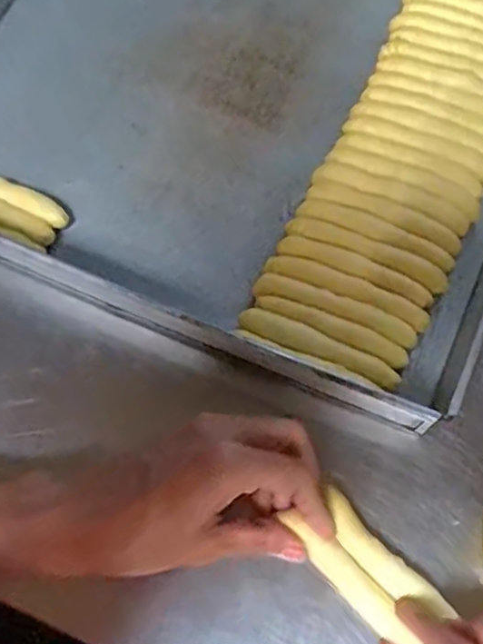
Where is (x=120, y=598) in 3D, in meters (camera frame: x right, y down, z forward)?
(-0.069, 0.159, 0.365)

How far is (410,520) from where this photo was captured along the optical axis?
36.2cm

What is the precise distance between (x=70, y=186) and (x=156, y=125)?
77mm

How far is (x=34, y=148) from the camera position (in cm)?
50.4

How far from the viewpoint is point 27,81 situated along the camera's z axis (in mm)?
511

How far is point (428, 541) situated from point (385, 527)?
26mm

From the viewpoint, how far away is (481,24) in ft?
1.55

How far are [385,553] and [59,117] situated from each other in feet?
1.28

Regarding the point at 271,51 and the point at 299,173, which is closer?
the point at 299,173

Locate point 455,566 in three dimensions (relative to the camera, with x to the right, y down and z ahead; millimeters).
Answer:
(121, 139, 354)

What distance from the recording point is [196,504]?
1.016ft

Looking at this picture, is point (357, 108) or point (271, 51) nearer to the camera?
point (357, 108)

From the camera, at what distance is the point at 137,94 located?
1.592ft

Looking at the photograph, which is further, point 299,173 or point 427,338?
point 299,173

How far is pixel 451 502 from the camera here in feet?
1.20

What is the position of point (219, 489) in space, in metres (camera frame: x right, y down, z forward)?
(-0.011, 0.082, 0.311)

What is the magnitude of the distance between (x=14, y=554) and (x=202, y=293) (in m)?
0.20

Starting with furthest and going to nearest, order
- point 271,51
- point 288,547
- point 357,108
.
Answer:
1. point 271,51
2. point 357,108
3. point 288,547

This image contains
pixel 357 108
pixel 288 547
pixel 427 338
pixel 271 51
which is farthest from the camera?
pixel 271 51

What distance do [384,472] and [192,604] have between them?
0.13 meters

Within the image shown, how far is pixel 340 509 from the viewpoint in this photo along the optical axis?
351 mm

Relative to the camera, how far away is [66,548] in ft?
1.02

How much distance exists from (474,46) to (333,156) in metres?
0.14
